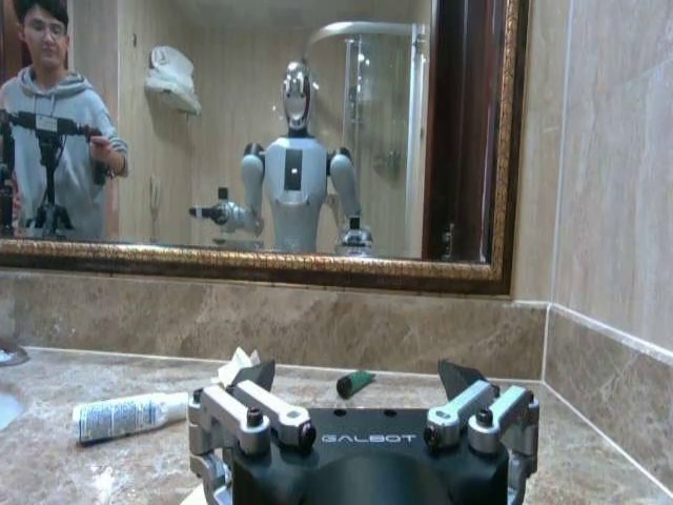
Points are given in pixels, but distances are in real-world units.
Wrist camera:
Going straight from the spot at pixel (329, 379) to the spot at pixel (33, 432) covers 0.452 meters.
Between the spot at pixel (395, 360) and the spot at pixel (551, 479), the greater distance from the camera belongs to the spot at pixel (395, 360).
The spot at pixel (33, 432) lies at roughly 0.478 meters from the camera.
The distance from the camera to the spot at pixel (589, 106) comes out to 0.615 meters.
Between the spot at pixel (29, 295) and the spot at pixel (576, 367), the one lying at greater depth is the spot at pixel (29, 295).
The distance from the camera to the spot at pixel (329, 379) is 0.670 meters.
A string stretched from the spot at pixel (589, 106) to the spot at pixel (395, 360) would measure 0.504 meters.
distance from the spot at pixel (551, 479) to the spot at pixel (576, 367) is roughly 0.230 meters
